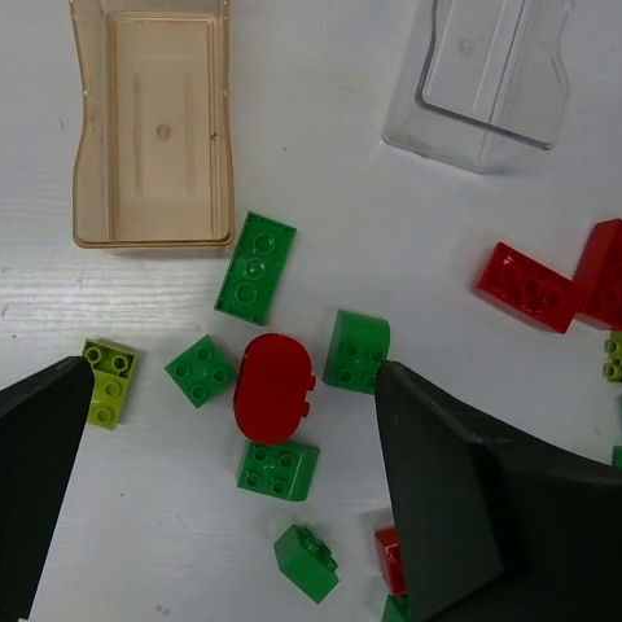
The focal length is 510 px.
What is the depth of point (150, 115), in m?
0.32
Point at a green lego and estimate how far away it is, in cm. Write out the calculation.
Location: (306, 563)
Edge pixels: (281, 536), (332, 587)
Size in pixels = sqrt((332 - 281)**2 + (587 - 536)**2) = 72 px
Real size ~ 4.1 cm
Distance from the camera = focal length * real size / size in pixels = 510 * 4.1 / 72 = 29.0 cm
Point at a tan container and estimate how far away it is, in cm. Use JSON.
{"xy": [154, 167], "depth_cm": 31.7}
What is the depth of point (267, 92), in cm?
32.1
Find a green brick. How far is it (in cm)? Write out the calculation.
Location: (263, 246)
Edge pixels: (238, 318), (272, 220)
Size in pixels = sqrt((272 - 238)**2 + (318 - 220)**2) = 104 px
Real size ~ 6.3 cm
Distance from the camera = focal length * real size / size in pixels = 510 * 6.3 / 104 = 30.9 cm
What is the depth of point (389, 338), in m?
0.31
